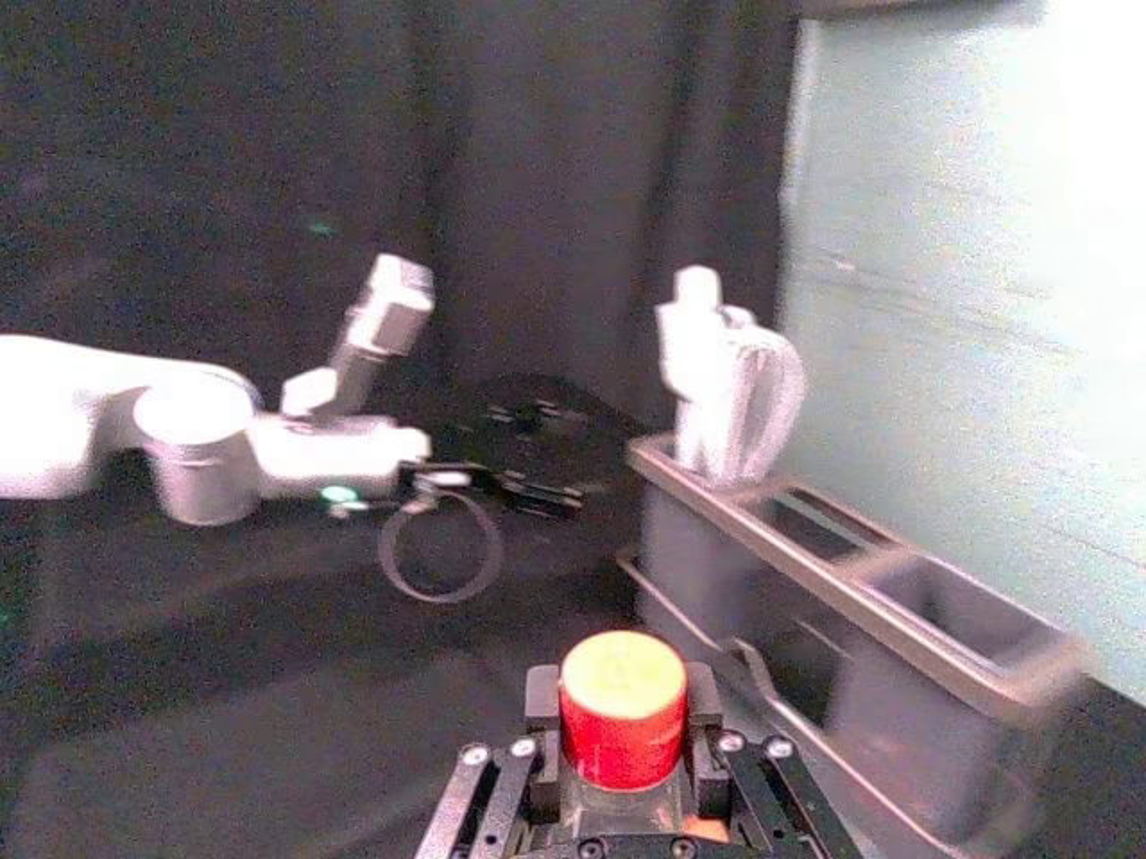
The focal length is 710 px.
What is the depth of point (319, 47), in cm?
73.2
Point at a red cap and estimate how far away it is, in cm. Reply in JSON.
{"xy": [622, 679], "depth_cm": 14.1}
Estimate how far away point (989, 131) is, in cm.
74.1
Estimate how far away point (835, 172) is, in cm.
90.3
